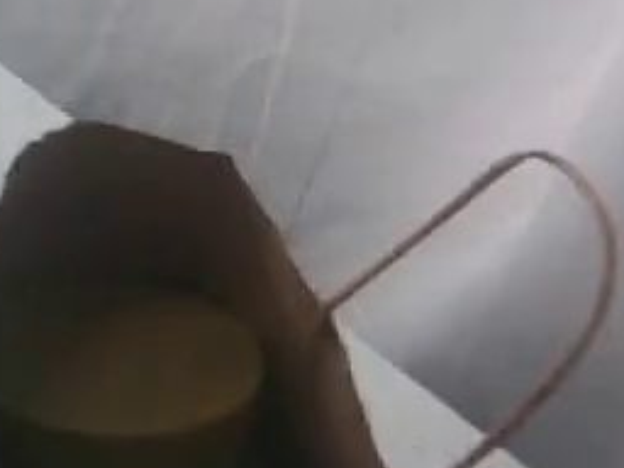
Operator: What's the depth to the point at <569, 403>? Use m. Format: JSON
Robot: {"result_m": 0.744}
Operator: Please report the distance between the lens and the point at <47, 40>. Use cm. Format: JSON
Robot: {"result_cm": 95.1}
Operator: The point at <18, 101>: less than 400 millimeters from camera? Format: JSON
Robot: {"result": false}
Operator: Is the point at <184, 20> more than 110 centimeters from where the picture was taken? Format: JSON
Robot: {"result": false}
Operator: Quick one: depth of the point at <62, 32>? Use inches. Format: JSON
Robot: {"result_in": 36.9}
